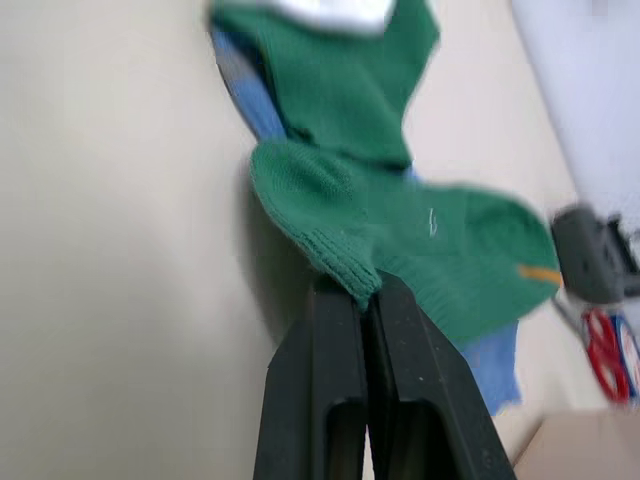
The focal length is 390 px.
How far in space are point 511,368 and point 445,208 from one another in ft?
0.315

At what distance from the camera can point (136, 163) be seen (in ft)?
0.346

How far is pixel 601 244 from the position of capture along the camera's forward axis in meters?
0.329

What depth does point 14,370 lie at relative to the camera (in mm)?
76

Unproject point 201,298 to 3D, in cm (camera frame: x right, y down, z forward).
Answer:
(-3.3, 1.7, 10.8)

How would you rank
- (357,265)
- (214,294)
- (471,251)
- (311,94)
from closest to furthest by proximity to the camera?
(357,265) < (214,294) < (311,94) < (471,251)

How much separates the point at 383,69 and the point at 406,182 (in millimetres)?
55

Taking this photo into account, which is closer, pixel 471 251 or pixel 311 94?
pixel 311 94

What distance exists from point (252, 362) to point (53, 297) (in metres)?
0.053

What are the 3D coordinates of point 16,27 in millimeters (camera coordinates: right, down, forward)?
(-73, -50, 93)

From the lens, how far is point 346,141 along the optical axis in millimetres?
152

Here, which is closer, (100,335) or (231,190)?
(100,335)

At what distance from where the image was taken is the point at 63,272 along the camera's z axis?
3.42 inches

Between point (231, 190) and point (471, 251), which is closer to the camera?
point (231, 190)

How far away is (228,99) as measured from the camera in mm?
135

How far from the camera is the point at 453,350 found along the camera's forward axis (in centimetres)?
6.8

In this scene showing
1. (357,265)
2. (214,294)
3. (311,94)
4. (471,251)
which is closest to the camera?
(357,265)

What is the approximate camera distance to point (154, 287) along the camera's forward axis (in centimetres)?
10.0

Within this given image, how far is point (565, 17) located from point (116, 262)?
1.873 ft

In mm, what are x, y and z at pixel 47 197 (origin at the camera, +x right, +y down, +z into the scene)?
(-62, -9, 88)

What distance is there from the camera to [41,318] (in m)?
0.081

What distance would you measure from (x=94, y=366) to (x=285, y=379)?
51 millimetres

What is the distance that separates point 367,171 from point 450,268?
59mm
